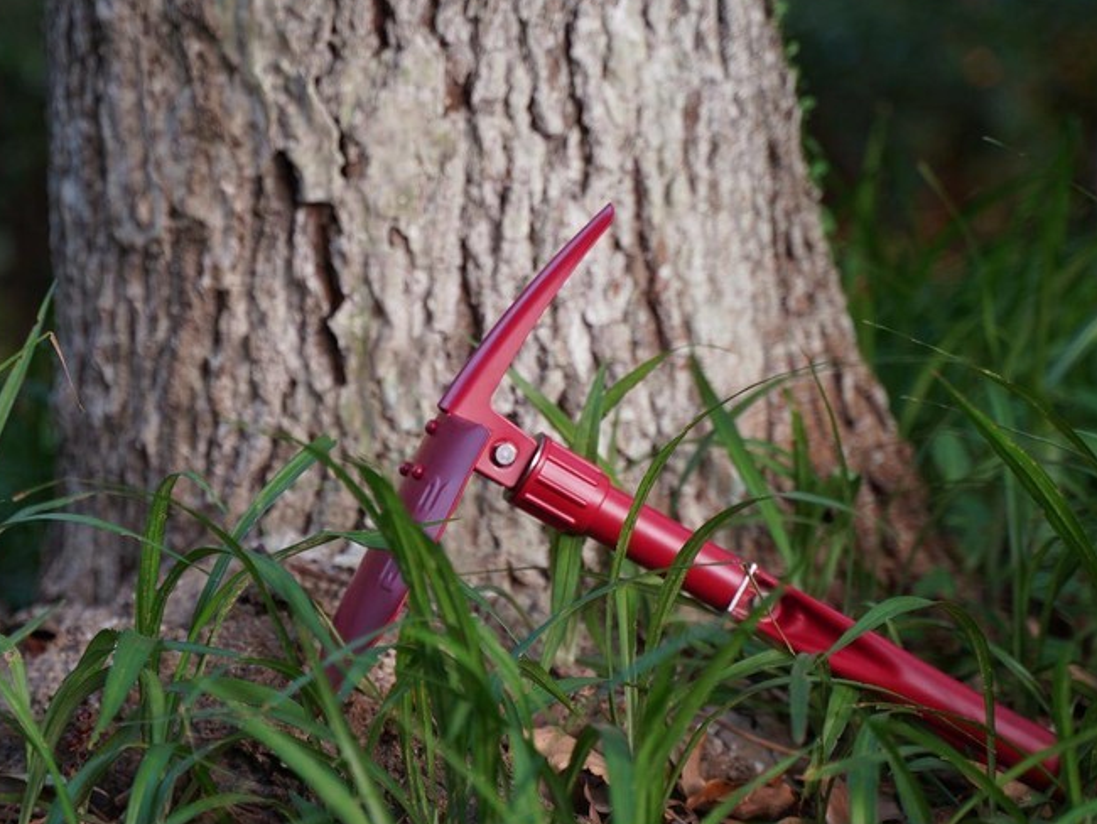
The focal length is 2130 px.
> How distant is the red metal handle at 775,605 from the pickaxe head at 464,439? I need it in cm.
Somewhere around 16.4cm.
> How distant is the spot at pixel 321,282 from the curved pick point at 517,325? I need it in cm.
Somewhere around 22.7cm.
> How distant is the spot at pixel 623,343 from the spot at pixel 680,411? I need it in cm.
Somewhere around 5.4cm.
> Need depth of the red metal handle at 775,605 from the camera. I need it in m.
0.992m from the camera.
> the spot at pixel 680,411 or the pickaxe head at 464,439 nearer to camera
The pickaxe head at 464,439 is closer.
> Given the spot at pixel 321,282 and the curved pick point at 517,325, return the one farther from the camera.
The more distant is the spot at pixel 321,282.
